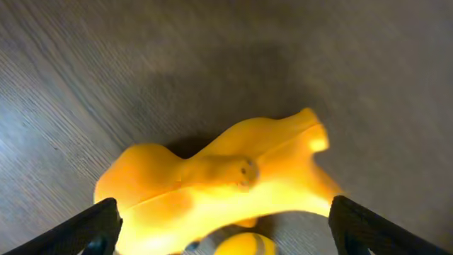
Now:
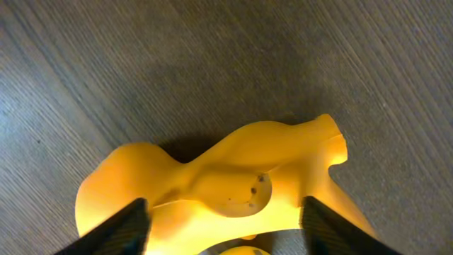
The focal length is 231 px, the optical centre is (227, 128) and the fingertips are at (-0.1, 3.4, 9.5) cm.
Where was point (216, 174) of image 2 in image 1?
[212, 162]
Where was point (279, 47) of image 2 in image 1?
[267, 53]
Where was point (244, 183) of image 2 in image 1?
[235, 165]
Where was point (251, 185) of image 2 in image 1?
[241, 166]
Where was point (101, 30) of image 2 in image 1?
[106, 46]
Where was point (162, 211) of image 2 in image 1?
[167, 199]
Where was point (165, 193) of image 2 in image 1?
[171, 184]
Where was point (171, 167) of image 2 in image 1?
[175, 163]
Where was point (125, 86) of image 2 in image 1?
[131, 96]
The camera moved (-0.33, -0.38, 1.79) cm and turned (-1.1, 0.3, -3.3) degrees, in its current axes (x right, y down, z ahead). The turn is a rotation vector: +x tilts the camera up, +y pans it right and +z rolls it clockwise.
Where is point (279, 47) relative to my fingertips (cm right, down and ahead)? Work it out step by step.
In image 1: (267, 53)
Lens distortion: small
Without the rotation = (267, 53) rotated by (1.1, -0.3, 3.3) degrees = (270, 51)
Disparity in x = 270 − 279 = -9 px, too small to triangulate
Estimated depth ≈ 16.1 cm
Right of the camera = (x − centre x) × depth / focal length = (279 − 227) × 16.1 / 231 = 3.6 cm
Down from the camera = (y − centre y) × depth / focal length = (47 − 128) × 16.1 / 231 = -5.6 cm
Offset = (right, down, depth) − fingertips = (3.6, -5.6, 16.1) − (-0.1, 3.4, 9.5) = (3.7, -9.0, 6.6) cm
Between the fingers? no
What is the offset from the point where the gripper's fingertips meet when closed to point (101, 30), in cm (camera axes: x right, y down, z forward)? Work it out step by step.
In image 1: (106, 46)
Lens distortion: small
Without the rotation = (106, 46) rotated by (1.1, -0.3, 3.3) degrees = (109, 34)
Disparity in x = 109 − 101 = 8 px, too small to triangulate
Estimated depth ≈ 15.3 cm
Right of the camera = (x − centre x) × depth / focal length = (101 − 227) × 15.3 / 231 = -8.3 cm
Down from the camera = (y − centre y) × depth / focal length = (30 − 128) × 15.3 / 231 = -6.5 cm
Offset = (right, down, depth) − fingertips = (-8.3, -6.5, 15.3) − (-0.1, 3.4, 9.5) = (-8.2, -9.9, 5.8) cm
Between the fingers? no
